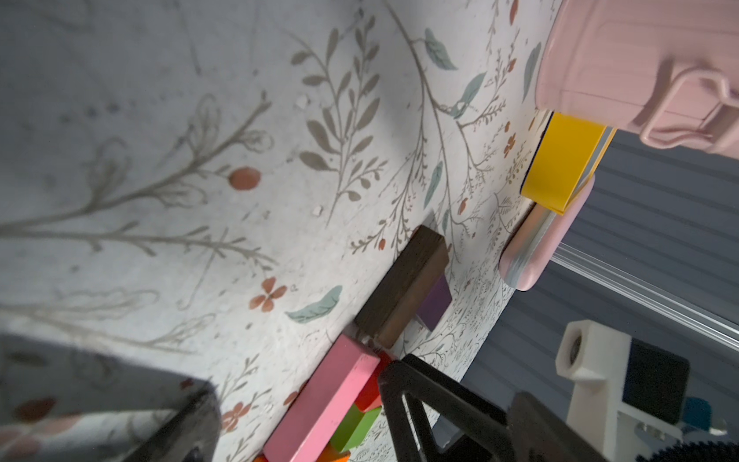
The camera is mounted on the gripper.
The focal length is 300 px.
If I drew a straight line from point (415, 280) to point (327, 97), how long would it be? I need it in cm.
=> Approximately 9.5 centimetres.
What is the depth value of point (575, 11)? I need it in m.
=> Approximately 0.171 metres.
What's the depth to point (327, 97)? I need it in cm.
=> Approximately 8.0 centimetres.
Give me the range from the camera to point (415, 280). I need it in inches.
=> Approximately 5.8 inches.
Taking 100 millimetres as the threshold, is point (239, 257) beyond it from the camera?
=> No.
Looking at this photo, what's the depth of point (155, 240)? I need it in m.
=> Approximately 0.062 metres.
